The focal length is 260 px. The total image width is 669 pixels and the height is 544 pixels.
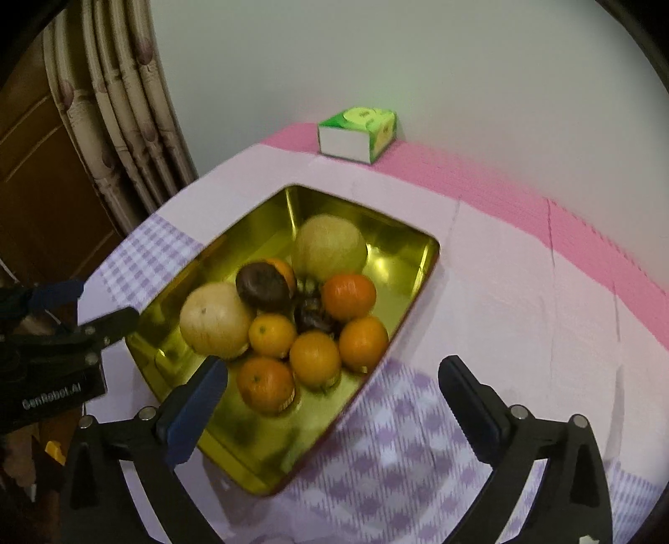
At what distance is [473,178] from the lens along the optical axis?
350 millimetres

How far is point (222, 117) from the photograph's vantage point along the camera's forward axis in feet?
2.057

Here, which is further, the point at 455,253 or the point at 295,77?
the point at 295,77

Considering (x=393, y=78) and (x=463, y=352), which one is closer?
(x=463, y=352)

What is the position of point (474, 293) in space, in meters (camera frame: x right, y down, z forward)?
(0.139, 0.008, 0.227)

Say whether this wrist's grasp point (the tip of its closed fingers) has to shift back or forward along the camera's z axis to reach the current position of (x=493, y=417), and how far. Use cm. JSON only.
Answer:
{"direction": "back", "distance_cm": 6.8}

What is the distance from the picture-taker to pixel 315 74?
40.1 cm

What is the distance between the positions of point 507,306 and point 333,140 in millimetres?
343

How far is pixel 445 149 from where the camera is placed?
394 millimetres

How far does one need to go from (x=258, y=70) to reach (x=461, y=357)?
69.6 cm

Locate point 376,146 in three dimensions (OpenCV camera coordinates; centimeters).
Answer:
(6.8, -21.8, 35.9)

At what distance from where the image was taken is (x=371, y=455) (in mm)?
153

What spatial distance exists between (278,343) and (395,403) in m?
0.098

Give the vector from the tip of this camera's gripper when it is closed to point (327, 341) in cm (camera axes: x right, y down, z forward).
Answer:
(-0.5, 0.3, 4.8)

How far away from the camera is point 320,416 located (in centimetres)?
17.2

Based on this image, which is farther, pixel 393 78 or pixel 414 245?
pixel 393 78

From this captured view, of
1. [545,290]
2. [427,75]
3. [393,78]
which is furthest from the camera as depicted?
[393,78]

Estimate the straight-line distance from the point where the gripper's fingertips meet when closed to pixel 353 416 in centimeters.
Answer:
7.4

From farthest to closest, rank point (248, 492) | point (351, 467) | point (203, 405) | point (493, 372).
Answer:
1. point (493, 372)
2. point (351, 467)
3. point (248, 492)
4. point (203, 405)

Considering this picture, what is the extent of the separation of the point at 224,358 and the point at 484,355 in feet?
0.711

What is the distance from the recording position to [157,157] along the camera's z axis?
0.761m

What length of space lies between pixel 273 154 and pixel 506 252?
1.333 ft

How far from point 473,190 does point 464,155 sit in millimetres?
104

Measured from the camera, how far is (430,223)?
28.8 cm

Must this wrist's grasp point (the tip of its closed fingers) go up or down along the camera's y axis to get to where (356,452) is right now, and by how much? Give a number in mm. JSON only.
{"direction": "down", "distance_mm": 83}

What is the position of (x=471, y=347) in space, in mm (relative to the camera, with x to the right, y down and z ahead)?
(120, 54, 195)

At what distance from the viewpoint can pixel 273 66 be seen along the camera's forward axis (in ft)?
1.386
